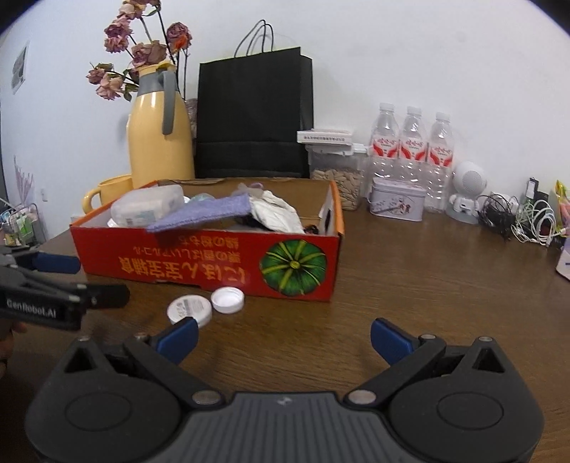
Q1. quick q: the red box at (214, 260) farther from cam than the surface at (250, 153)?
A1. no

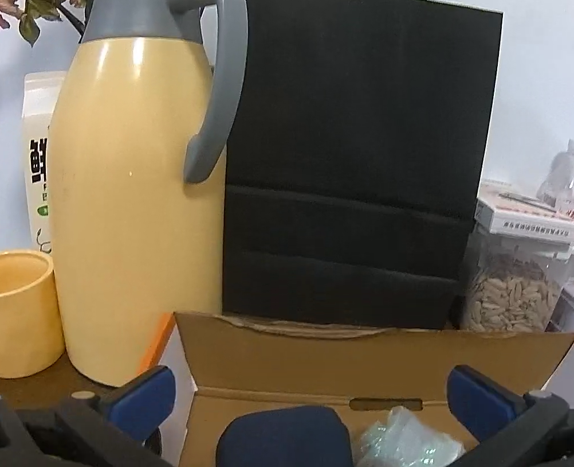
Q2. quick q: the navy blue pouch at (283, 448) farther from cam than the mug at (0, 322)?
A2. no

